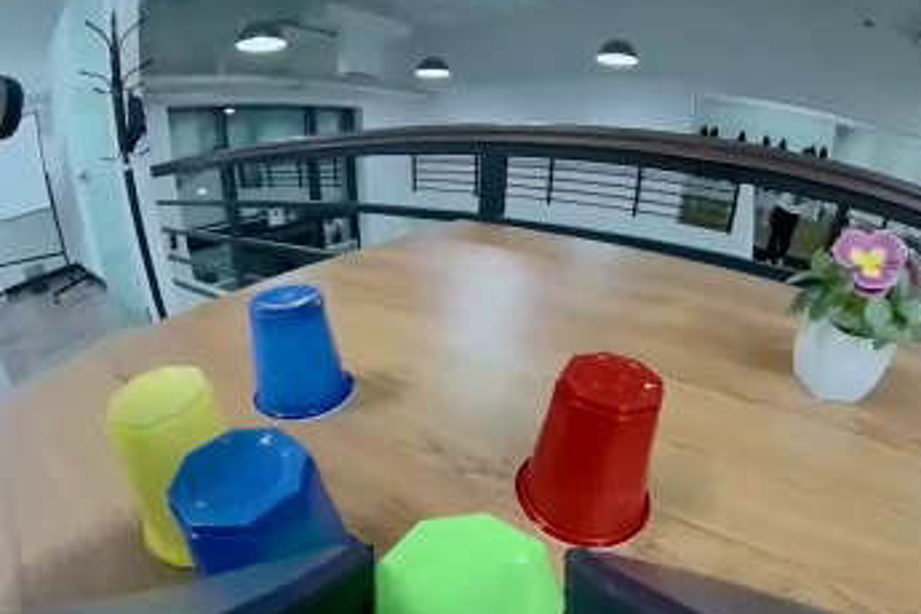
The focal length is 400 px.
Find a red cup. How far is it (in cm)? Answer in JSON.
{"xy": [585, 479], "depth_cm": 17.3}
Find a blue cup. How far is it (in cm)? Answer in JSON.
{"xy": [300, 377], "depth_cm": 25.6}
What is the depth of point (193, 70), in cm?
358.0
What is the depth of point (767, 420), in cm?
27.3
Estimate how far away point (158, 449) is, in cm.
13.8
